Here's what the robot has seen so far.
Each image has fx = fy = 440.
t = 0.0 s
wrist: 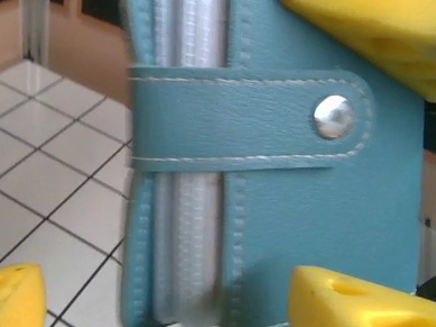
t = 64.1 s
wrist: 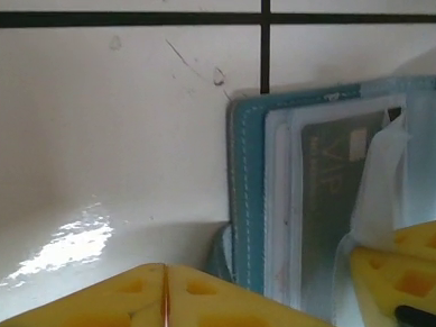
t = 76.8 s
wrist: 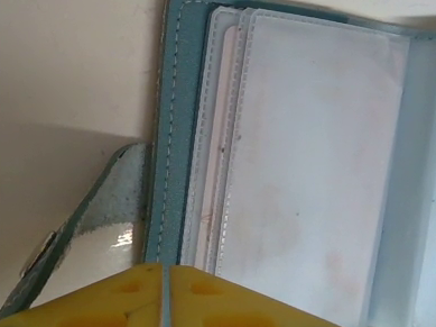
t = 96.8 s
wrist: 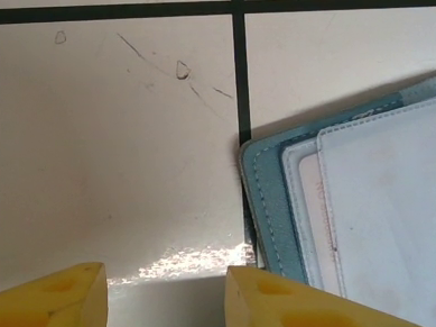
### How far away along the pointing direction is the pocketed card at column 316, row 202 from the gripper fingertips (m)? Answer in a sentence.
Looking down the gripper's axis, the fingertips are behind the pocketed card at column 316, row 202 by 0.043m.

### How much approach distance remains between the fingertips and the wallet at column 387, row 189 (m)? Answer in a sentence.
The forward distance from the fingertips along the gripper's axis to the wallet at column 387, row 189 is 0.049m.

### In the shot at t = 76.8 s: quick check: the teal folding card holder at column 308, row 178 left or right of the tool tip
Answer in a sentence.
With respect to the fingers, the teal folding card holder at column 308, row 178 is located on the right.

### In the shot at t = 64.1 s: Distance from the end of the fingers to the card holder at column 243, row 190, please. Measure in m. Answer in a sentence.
The card holder at column 243, row 190 lies roughly 0.057m from the fingertips.

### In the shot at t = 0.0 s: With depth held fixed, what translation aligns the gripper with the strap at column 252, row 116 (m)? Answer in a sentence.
The alignment correction needed for the strap at column 252, row 116 in the gripper's own frame is 0.018m to the right and 0.032m up.

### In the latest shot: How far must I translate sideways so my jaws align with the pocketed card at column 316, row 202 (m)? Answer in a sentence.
The horizontal offset in the image from the tool tip to the pocketed card at column 316, row 202 is 0.046m to the right.

